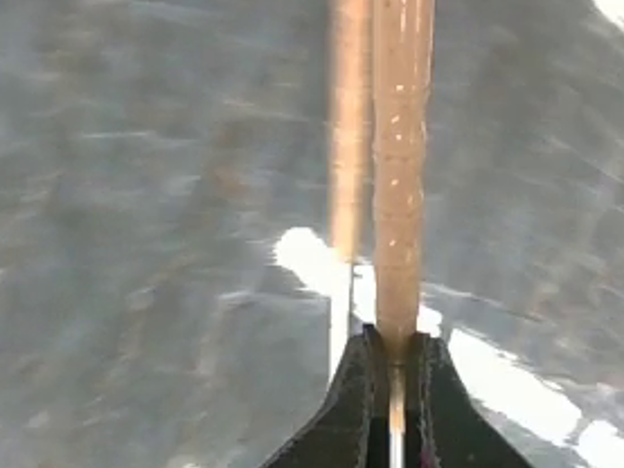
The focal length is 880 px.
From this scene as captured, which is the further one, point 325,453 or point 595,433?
point 595,433

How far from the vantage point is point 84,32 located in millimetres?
218

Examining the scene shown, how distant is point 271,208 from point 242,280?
0.022m

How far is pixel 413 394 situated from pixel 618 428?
13.2 cm

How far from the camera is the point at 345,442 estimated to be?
0.097 meters

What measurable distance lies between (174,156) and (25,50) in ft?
0.144

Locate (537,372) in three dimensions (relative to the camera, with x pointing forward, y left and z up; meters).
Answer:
(0.222, -0.058, -0.036)

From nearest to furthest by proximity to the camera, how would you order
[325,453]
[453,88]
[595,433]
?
[325,453] < [453,88] < [595,433]

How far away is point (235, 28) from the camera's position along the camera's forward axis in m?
0.210

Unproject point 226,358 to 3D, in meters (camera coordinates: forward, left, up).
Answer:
(0.241, 0.022, -0.034)

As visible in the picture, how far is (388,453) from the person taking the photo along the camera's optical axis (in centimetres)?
9.5

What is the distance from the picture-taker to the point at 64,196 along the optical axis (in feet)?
0.770

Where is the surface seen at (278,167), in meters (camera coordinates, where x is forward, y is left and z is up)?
(0.219, 0.008, 0.016)

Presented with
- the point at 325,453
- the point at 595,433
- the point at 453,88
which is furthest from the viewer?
the point at 595,433

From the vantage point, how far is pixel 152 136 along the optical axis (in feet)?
0.734

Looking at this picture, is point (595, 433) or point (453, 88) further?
point (595, 433)

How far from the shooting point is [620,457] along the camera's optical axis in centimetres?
22.5

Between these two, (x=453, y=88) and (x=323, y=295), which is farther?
(x=323, y=295)

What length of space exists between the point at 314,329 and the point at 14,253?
0.082 metres

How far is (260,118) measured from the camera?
21.6 cm

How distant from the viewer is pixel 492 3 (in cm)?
19.5

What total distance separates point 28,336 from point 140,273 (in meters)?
0.040

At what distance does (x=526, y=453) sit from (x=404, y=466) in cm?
15.1
